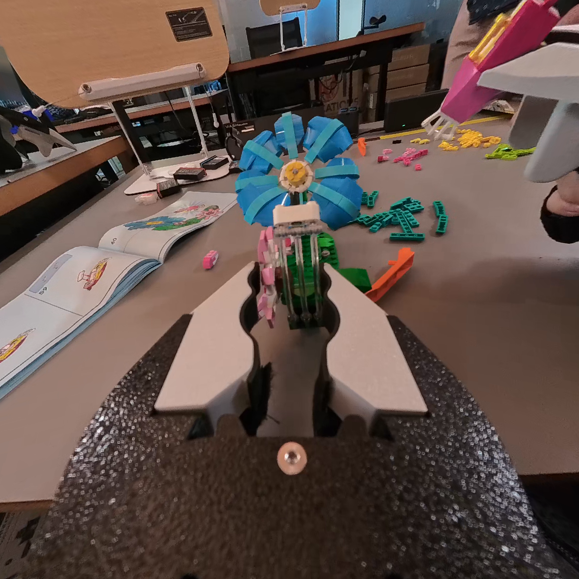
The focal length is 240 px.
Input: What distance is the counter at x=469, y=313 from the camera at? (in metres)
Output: The counter at x=469, y=313 sits about 0.173 metres away.
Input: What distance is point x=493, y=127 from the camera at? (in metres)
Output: Point x=493, y=127 sits about 0.468 metres away.
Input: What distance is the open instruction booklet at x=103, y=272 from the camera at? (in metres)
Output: The open instruction booklet at x=103, y=272 sits about 0.257 metres away.
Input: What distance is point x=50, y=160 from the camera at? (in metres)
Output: Point x=50, y=160 sits about 0.489 metres away.
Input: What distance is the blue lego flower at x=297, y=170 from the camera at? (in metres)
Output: The blue lego flower at x=297, y=170 sits about 0.201 metres away.
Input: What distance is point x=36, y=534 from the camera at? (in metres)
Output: Point x=36, y=534 sits about 0.293 metres away.
